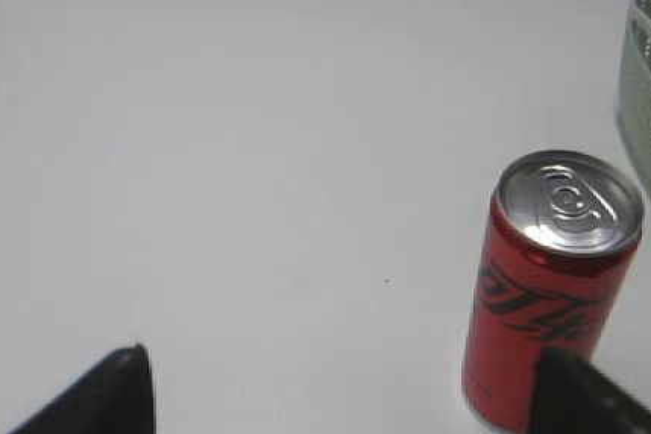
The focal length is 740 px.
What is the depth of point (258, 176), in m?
0.49
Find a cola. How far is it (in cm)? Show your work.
Position in the image: (550, 293)
Edges: (477, 281), (611, 305)
Size in the image = √((611 - 477)² + (305 - 281)²) = 136 px
Actual size ≈ 5.2 cm
Depth = focal length × actual size / size in the image = 740 × 5.2 / 136 = 28.3 cm
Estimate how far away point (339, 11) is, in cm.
62.1
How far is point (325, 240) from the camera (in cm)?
45.0
